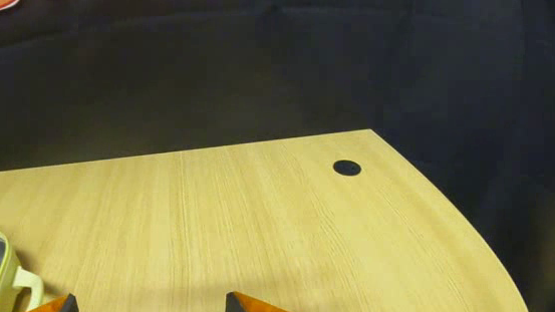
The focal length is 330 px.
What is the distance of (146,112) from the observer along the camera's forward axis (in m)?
0.512

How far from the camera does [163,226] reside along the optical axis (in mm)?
425

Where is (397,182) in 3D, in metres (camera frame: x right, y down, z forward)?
(0.223, 0.049, 0.551)

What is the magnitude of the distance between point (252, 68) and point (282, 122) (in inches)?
5.47

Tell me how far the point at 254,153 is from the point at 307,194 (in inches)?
5.88

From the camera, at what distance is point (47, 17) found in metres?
0.343

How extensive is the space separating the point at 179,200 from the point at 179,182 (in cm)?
5.0

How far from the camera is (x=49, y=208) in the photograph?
424 millimetres

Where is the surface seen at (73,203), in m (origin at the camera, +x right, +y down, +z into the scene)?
(-0.327, 0.091, 0.444)

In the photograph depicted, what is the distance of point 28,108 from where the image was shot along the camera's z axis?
1.397 feet

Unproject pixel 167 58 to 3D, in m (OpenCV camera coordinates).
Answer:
(-0.162, -0.174, 0.459)

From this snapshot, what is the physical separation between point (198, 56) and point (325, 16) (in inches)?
9.00

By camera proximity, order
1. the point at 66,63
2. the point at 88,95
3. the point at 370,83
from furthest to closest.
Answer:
the point at 370,83 → the point at 88,95 → the point at 66,63

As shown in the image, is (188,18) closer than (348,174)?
Yes

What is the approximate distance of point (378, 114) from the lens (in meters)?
0.660

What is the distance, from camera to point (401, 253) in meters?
0.408

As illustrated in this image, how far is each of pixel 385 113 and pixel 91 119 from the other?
585 mm

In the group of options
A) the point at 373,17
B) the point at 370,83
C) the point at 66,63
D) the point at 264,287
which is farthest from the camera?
the point at 370,83

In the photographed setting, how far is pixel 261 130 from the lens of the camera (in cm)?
61.0

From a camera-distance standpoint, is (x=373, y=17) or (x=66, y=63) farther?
(x=373, y=17)

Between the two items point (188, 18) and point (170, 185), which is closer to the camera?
point (188, 18)

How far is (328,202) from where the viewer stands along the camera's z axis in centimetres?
49.5

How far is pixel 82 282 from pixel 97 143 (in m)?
0.309
